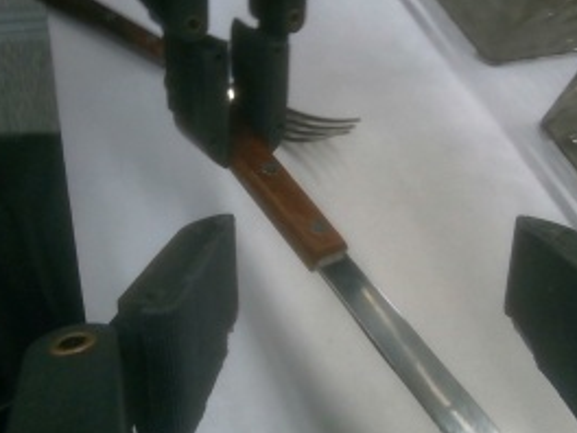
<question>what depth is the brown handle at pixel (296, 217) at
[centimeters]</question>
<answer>That's 14.6 cm.</answer>
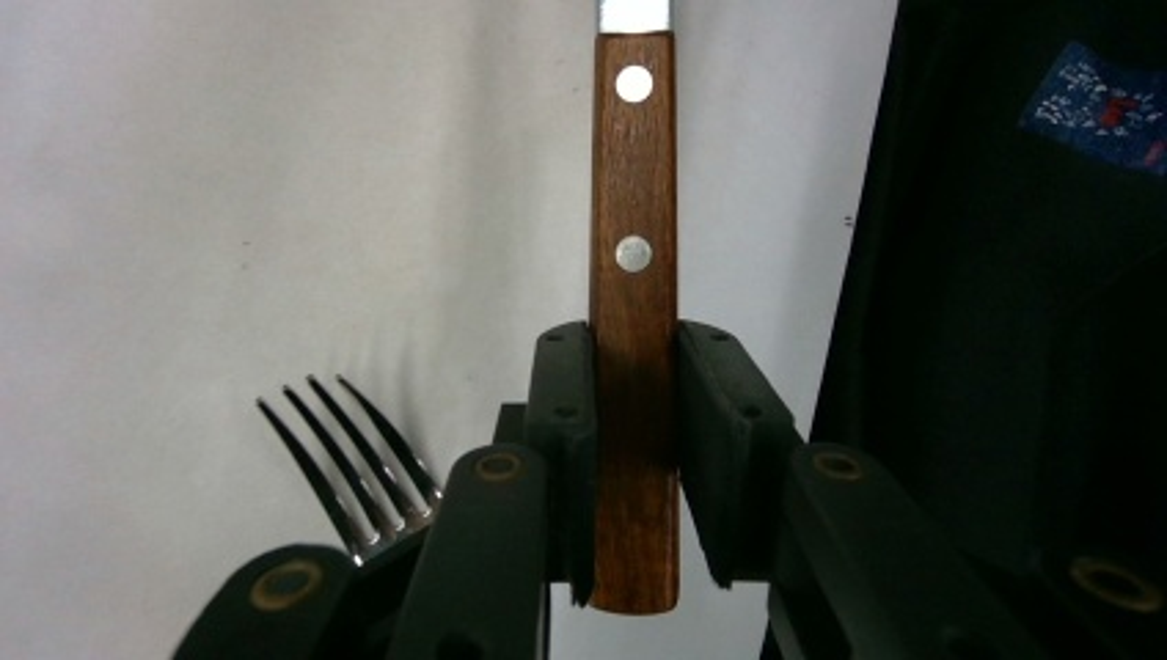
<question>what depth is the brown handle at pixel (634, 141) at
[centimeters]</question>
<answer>That's 8.6 cm.</answer>
